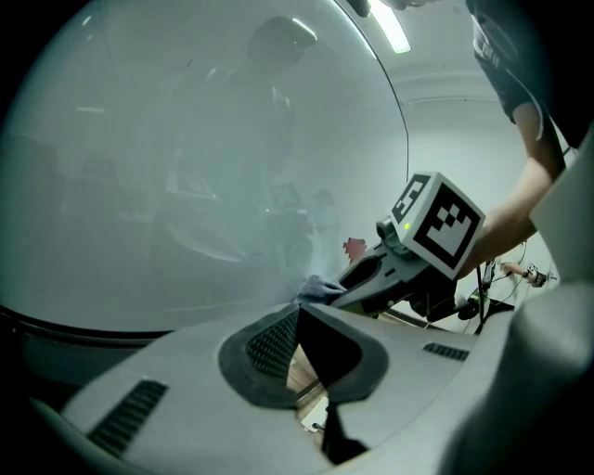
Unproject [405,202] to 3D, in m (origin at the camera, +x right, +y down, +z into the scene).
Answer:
(0.107, -0.033, 0.118)

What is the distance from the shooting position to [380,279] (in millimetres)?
132

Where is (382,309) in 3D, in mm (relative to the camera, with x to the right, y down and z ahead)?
(90, 78, 125)

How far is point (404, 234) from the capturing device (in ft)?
0.32

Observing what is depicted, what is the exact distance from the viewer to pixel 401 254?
4.90 inches

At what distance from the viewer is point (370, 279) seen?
14.2 centimetres

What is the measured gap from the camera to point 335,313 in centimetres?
8.9

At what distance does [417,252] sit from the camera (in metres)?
0.09

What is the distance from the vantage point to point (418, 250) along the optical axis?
8.9 centimetres

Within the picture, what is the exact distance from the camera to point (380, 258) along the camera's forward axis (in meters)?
0.16

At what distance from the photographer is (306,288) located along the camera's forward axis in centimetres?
17.5
